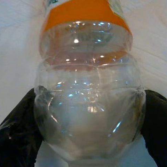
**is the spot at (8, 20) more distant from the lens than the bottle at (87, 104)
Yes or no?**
yes

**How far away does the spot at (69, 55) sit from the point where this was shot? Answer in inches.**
3 inches

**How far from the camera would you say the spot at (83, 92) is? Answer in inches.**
3 inches

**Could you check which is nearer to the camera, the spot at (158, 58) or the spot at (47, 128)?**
the spot at (47, 128)

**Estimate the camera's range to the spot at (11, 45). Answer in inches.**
5 inches

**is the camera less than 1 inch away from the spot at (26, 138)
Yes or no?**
no

